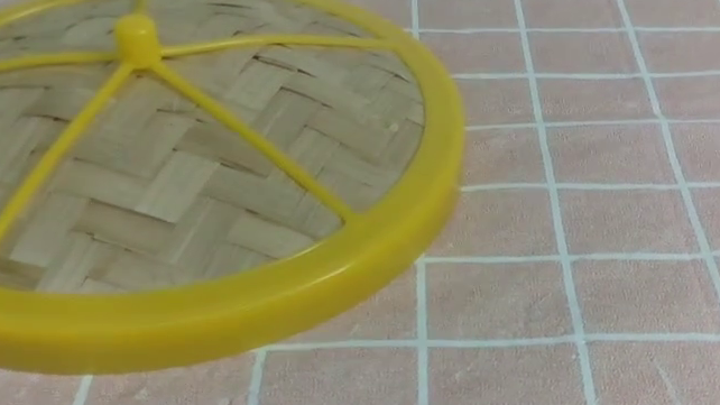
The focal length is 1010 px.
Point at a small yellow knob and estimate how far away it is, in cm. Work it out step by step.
Pixel: (135, 30)
Edges: (131, 14), (144, 68)
Size in pixels = sqrt((144 - 131)^2 + (68 - 14)^2) = 56 px
Real size ≈ 1.8 cm
Distance from the camera = focal length * real size / size in pixels = 1010 * 1.8 / 56 = 32.5 cm
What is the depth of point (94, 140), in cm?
32.8
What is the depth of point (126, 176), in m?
0.319
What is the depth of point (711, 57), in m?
0.435
